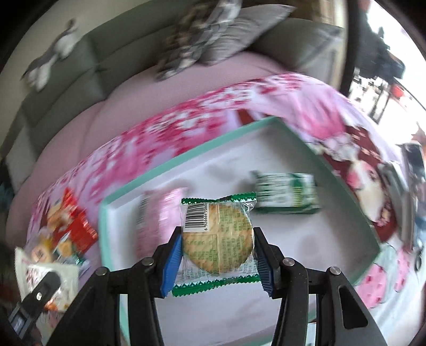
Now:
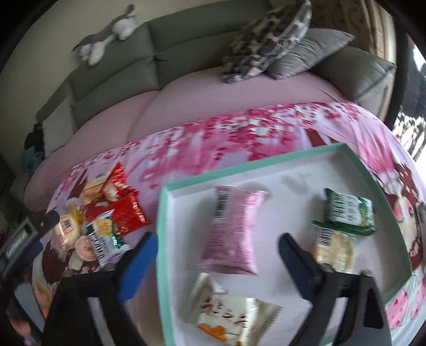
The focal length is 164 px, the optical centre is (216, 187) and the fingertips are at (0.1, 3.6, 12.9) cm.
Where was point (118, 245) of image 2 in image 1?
[80, 263]
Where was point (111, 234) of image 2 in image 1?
[73, 254]
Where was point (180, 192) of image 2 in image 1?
[117, 203]
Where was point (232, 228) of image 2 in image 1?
[150, 231]
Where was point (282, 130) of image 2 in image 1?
[210, 117]
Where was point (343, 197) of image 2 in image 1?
[270, 178]
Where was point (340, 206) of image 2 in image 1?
[267, 189]
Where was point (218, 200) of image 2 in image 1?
[141, 206]
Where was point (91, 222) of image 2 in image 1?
[56, 247]
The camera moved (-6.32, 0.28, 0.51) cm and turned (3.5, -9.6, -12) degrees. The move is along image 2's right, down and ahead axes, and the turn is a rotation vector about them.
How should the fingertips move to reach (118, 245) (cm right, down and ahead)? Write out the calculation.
In image 1: (80, 263)
Lens distortion: too large to triangulate
Estimated depth: about 19.1 cm
Right of the camera: about -13.9 cm
Down from the camera: about 8.2 cm
From the fingertips = (right, down, depth) - fingertips = (-13.9, 8.2, 19.1) - (0.1, 3.6, 12.9) = (-14.0, 4.6, 6.2) cm
Between the fingers? no
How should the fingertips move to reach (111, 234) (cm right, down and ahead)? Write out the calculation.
In image 1: (73, 254)
Lens distortion: too large to triangulate
Estimated depth: about 19.0 cm
Right of the camera: about -14.8 cm
Down from the camera: about 6.7 cm
From the fingertips = (right, down, depth) - fingertips = (-14.8, 6.7, 19.0) - (0.1, 3.6, 12.9) = (-14.9, 3.1, 6.1) cm
Between the fingers? no
